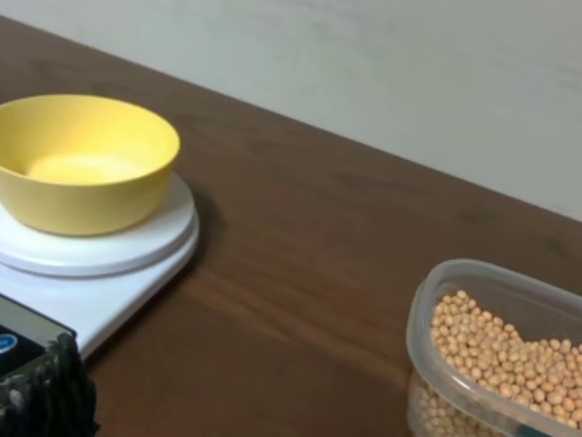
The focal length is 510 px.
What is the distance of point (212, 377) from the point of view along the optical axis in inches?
11.78

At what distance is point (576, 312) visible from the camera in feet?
0.994

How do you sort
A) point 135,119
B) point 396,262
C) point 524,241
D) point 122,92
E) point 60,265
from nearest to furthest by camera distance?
1. point 60,265
2. point 135,119
3. point 396,262
4. point 524,241
5. point 122,92

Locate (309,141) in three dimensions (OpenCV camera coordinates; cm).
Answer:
(2.2, -8.8, 58.9)

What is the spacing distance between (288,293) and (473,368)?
15.0 centimetres

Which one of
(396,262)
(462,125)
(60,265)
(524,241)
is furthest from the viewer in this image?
(462,125)

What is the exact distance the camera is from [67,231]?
307 mm

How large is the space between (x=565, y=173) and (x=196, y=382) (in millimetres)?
449

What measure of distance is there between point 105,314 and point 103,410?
0.051 meters

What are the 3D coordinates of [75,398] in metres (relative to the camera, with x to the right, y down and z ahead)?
(-0.038, 0.032, 0.095)

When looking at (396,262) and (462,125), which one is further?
(462,125)

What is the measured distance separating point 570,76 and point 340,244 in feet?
0.976

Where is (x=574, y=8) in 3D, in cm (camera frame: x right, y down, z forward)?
(27.2, -20.2, 46.3)

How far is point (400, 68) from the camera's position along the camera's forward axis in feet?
1.824

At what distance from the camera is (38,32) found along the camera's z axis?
29.06 inches

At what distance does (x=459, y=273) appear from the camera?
0.999 feet

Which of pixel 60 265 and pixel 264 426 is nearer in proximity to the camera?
pixel 264 426

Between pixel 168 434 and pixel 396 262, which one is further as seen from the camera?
pixel 396 262

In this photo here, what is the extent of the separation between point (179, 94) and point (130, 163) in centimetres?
29.9

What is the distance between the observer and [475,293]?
0.308 metres

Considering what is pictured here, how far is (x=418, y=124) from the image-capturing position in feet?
1.889

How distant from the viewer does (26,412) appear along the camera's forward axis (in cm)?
8.1

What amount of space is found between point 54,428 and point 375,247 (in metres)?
0.362
